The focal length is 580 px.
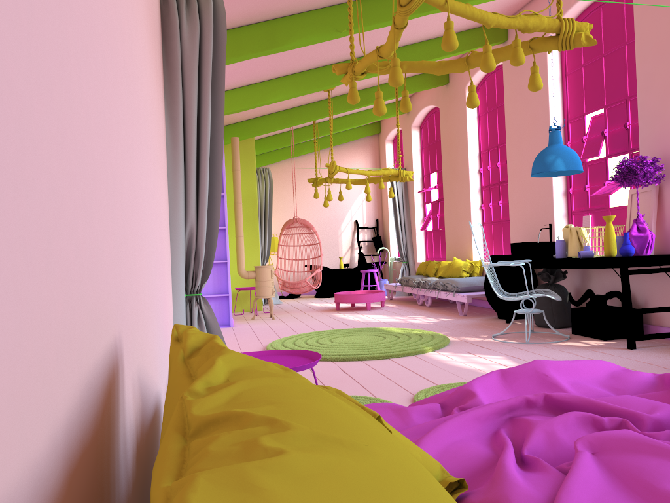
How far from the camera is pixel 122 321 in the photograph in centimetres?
138

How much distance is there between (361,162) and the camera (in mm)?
14160

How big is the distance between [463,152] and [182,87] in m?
6.91

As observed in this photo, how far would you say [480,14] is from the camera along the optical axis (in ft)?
11.9

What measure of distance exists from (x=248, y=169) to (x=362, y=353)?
5.93 meters

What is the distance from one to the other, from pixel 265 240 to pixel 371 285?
7.80ft

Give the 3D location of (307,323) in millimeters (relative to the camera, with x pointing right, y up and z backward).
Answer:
(-380, -919, -8127)

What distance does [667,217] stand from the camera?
550 cm

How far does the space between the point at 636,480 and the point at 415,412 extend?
770 mm

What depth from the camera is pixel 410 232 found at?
1233 cm

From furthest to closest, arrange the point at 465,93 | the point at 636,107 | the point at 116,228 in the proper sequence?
the point at 465,93 > the point at 636,107 > the point at 116,228

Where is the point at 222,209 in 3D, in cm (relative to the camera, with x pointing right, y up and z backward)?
(-162, 70, -831)

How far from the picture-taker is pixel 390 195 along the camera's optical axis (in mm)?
9588

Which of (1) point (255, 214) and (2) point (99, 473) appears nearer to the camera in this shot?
(2) point (99, 473)

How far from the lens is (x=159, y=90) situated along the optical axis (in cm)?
317

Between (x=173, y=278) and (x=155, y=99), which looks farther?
(x=173, y=278)

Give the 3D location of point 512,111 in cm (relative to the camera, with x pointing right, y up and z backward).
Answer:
(249, 205, -813)

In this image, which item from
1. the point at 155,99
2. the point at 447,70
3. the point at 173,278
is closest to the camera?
the point at 155,99

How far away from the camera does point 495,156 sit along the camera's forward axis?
29.8 feet

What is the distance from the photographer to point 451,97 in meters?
10.1

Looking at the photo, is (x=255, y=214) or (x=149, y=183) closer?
(x=149, y=183)

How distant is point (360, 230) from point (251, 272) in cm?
563

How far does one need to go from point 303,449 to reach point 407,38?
7584 millimetres
